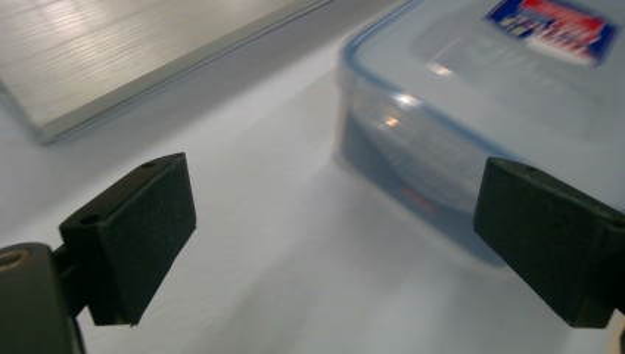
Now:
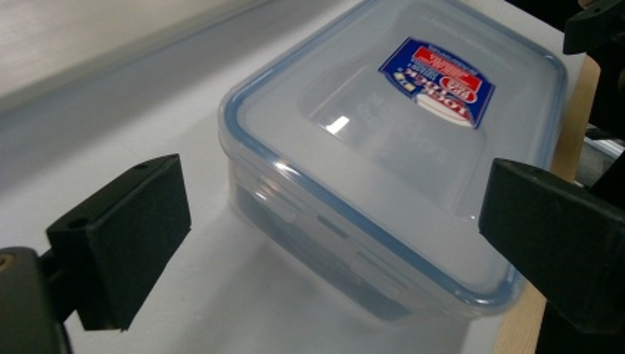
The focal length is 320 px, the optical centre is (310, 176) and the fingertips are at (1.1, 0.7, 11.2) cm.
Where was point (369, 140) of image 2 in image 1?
[481, 76]
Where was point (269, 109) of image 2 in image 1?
[384, 51]
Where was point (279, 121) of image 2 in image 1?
[394, 60]
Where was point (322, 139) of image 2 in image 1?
[434, 76]
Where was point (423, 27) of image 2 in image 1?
out of view
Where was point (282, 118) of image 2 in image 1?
[397, 58]
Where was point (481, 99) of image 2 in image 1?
[602, 40]
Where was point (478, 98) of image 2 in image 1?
[600, 37]
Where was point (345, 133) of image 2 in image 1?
[457, 70]
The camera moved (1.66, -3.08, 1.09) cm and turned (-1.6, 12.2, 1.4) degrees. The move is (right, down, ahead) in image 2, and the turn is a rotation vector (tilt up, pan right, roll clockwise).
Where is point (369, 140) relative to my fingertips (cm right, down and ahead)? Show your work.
Match in image 1: (481, 76)
Lens distortion: small
Corrected for the turn = (481, 76) rotated by (1.6, -12.2, -1.4) degrees = (400, 72)
Disparity in y = 72 - 140 = -68 px
Pixels from centre = 72 - 176 = -104 px
Depth = (focal length · move down - pixels from centre · move ahead) / disparity = (320 · (-3.08) - (-104) · 1.09) / (-68) = (-985.6 - (-113.36)) / (-68) = -872.24 / (-68) = 12.8 cm
Right of the camera = (x - centre x) · depth / focal length = (369 - 310) · 12.8 / 320 = 2.4 cm
Down from the camera = (y - centre y) · depth / focal length = (140 - 176) · 12.8 / 320 = -1.4 cm
Offset = (right, down, depth) - fingertips = (2.4, -1.4, 12.8) - (1.1, 0.7, 11.2) = (1.3, -2.1, 1.6) cm
Between the fingers? no
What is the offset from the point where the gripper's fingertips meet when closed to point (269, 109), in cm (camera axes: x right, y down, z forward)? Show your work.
Match in image 1: (384, 51)
Lens distortion: small
Corrected for the turn = (384, 51) rotated by (1.6, -12.2, -1.4) degrees = (312, 43)
Disparity in y = 43 - 109 = -66 px
Pixels from centre = 43 - 176 = -133 px
Depth = (focal length · move down - pixels from centre · move ahead) / disparity = (320 · (-3.08) - (-133) · 1.09) / (-66) = (-985.6 - (-144.97)) / (-66) = -840.63 / (-66) = 12.7 cm
Right of the camera = (x - centre x) · depth / focal length = (269 - 310) · 12.7 / 320 = -1.6 cm
Down from the camera = (y - centre y) · depth / focal length = (109 - 176) · 12.7 / 320 = -2.7 cm
Offset = (right, down, depth) - fingertips = (-1.6, -2.7, 12.7) - (1.1, 0.7, 11.2) = (-2.7, -3.4, 1.5) cm
Between the fingers? no
